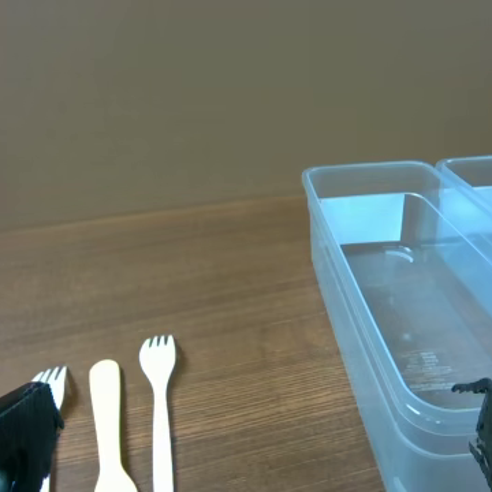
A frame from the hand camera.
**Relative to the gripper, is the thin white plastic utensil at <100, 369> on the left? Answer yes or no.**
yes

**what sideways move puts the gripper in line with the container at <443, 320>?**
right by 0.151 meters

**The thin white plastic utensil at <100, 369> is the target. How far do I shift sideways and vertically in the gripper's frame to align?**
left by 0.132 meters; down by 0.165 meters

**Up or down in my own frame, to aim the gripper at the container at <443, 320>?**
down

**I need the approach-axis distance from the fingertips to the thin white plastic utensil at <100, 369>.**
around 0.196 meters

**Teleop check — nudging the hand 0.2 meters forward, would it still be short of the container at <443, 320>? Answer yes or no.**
yes

